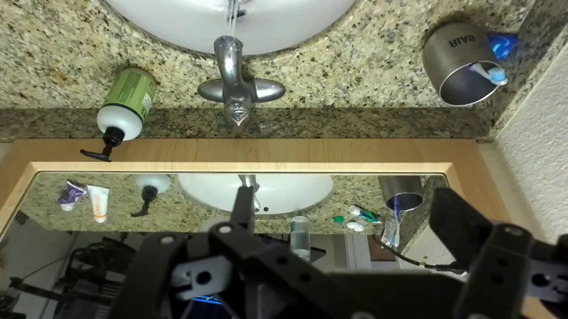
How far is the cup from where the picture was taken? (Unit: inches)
17 inches

